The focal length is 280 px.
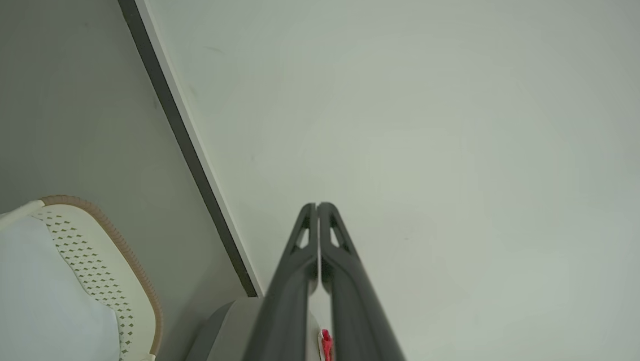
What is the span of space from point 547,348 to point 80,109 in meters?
1.662

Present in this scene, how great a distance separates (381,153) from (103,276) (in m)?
0.637

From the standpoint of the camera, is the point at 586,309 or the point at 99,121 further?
the point at 586,309

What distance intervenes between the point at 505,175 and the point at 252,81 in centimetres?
69.7

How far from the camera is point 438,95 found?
25.80 inches

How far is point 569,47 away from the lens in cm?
58.3

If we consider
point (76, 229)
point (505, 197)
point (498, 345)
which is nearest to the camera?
point (76, 229)

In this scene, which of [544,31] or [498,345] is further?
[498,345]

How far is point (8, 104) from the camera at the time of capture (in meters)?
0.380

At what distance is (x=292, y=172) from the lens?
0.782 meters

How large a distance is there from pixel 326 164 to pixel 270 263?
43.7 centimetres

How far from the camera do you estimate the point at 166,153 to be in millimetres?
713

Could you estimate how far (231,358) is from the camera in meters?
0.578

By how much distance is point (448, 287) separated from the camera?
3.071 feet

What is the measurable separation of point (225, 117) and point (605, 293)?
1338mm

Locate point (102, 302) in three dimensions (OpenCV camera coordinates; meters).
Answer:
(-0.361, 0.202, 0.427)

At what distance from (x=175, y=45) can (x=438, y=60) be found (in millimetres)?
610

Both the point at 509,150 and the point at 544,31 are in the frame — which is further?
the point at 509,150

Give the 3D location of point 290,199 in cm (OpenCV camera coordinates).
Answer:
(-8.8, 5.7, 82.6)

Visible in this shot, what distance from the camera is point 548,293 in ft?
2.982

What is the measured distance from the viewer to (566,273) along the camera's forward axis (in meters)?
0.862

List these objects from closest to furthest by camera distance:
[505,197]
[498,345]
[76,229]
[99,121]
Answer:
[76,229] → [99,121] → [505,197] → [498,345]

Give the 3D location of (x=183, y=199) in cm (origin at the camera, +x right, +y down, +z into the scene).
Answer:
(-38.2, 5.3, 75.8)
